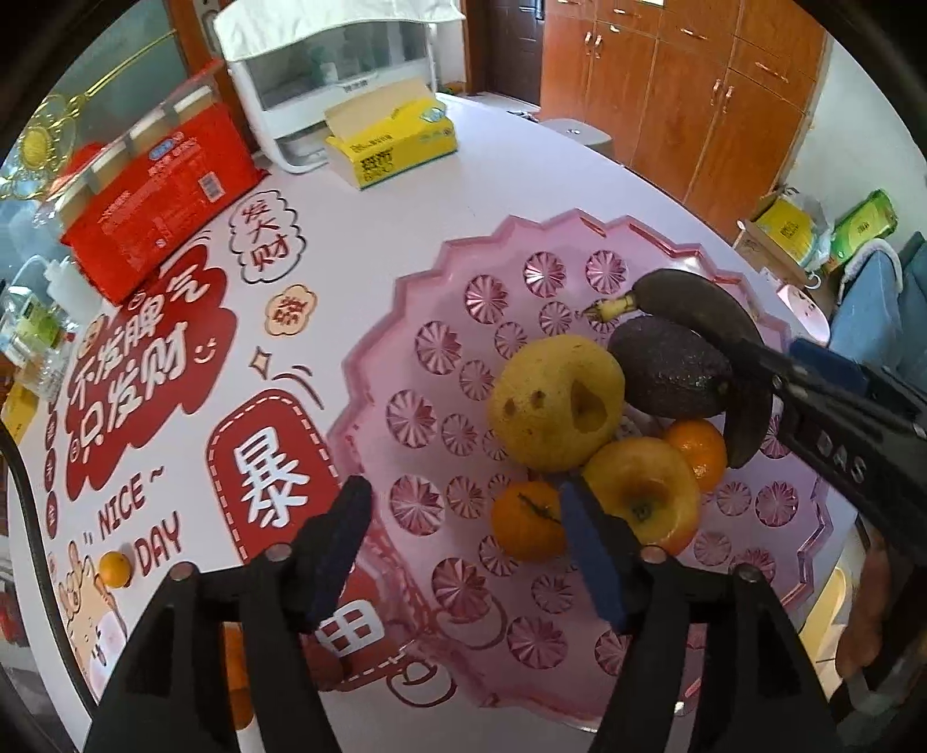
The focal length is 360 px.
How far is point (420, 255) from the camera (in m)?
0.284
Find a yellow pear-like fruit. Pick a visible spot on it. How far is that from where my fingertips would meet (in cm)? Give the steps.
Where the fingertips would meet: at (460, 485), depth ≈ 13.1 cm
Yellow pear-like fruit: at (550, 399), depth ≈ 15.3 cm
Forward = object depth - fingertip depth = 15.3 - 13.1 = 2.2 cm
Right of the fingertips ≈ 3.9 cm
Down from the fingertips ≈ -3.2 cm
Straight-line distance = sqrt(forward^2 + right^2 + down^2) = sqrt(2.2^2 + 3.9^2 + (-3.2)^2) = 5.5 cm
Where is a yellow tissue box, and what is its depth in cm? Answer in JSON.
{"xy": [394, 145], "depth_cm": 31.1}
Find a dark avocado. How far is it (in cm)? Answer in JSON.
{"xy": [672, 370], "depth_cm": 15.8}
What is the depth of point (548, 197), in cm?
31.4
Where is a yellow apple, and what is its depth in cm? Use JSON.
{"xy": [643, 492], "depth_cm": 13.4}
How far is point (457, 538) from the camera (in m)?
0.155
